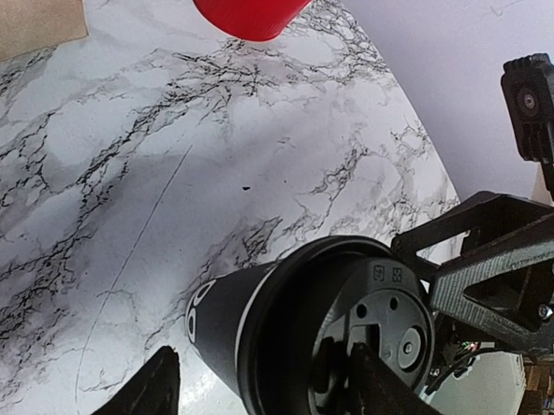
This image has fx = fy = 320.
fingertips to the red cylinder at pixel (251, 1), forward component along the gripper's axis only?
21.4 cm
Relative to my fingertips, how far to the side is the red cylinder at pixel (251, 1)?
Left by 0.9 cm
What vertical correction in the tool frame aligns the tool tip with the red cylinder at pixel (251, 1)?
Up by 14.0 cm
